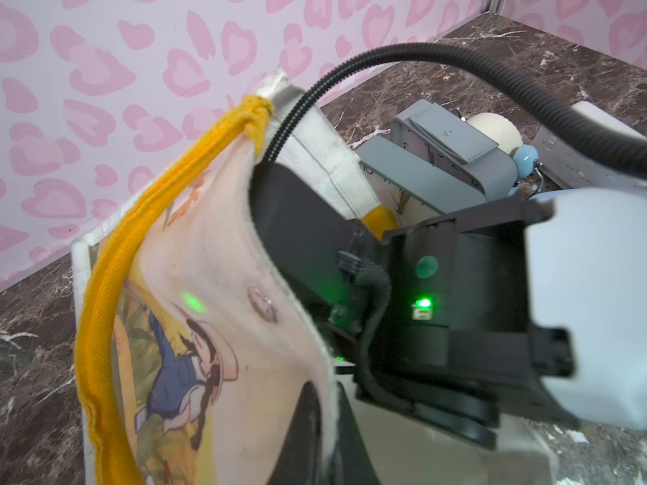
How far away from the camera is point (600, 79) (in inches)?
16.90

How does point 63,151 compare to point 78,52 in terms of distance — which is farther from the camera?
point 63,151

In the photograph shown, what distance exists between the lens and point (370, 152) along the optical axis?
29.0 centimetres

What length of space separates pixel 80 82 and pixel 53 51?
0.115 feet

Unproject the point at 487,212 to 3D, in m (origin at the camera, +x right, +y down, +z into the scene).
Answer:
(0.067, -0.012, 0.111)

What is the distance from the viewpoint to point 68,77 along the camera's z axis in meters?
0.337

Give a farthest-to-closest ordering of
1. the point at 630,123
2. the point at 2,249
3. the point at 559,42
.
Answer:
the point at 559,42 > the point at 2,249 > the point at 630,123

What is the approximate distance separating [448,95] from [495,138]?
8.35 inches

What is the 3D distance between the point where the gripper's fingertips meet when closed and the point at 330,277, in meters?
0.040

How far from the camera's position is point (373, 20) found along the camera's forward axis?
0.495 metres

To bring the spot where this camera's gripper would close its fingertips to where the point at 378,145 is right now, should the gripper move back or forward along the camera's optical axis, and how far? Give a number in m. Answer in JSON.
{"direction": "forward", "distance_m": 0.198}

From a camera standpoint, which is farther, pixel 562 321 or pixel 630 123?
pixel 630 123

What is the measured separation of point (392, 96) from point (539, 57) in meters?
0.263

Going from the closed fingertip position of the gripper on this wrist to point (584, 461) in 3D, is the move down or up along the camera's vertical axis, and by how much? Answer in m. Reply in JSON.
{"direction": "down", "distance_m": 0.121}

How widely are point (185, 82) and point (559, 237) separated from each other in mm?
481

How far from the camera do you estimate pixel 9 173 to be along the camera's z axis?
1.206 feet

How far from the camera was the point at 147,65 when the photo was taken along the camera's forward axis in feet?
1.214

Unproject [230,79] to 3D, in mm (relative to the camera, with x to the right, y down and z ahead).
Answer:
(-150, -246, 435)

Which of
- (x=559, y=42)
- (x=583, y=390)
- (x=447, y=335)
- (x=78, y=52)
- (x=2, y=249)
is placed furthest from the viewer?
(x=559, y=42)

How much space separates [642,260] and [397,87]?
20.02 inches

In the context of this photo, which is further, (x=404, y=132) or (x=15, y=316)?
(x=15, y=316)

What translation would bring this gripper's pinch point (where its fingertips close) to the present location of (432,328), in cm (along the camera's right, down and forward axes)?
(4.3, -1.8, 1.2)

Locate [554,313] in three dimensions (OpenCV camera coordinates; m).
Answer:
(0.070, 0.020, 0.082)

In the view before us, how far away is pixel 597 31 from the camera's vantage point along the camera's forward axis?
49.5 cm

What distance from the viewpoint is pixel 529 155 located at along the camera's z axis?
0.961 feet

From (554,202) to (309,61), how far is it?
0.496 metres

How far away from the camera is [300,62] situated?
477 mm
